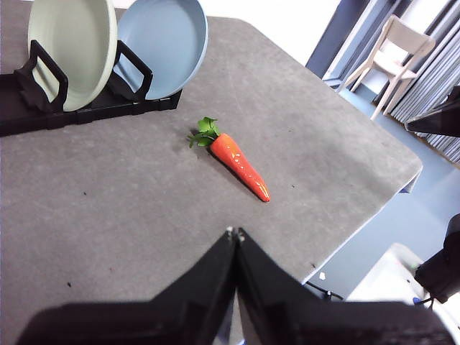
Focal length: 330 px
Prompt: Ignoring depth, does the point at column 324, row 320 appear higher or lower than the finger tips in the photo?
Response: The point at column 324, row 320 is lower in the photo.

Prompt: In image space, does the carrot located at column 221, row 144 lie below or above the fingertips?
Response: In the frame, the carrot located at column 221, row 144 is above the fingertips.

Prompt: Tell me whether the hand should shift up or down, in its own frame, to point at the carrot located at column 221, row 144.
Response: The gripper should go down.

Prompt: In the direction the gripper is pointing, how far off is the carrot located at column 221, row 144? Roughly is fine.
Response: About 17 inches along the axis.

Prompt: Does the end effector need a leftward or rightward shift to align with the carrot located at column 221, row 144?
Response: I'd say left.

